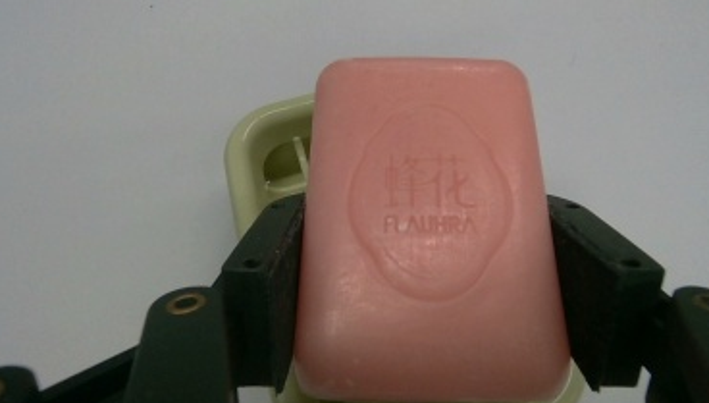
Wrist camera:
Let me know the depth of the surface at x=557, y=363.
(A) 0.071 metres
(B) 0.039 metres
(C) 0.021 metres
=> A
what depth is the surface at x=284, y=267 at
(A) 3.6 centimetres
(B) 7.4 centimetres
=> B
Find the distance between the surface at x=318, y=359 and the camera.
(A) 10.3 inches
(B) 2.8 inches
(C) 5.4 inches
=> B
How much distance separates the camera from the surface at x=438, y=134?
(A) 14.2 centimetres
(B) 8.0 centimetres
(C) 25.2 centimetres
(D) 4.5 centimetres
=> B
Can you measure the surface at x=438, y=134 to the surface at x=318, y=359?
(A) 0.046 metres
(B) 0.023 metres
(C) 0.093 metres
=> A
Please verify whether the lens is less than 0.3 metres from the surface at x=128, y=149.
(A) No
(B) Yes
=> B
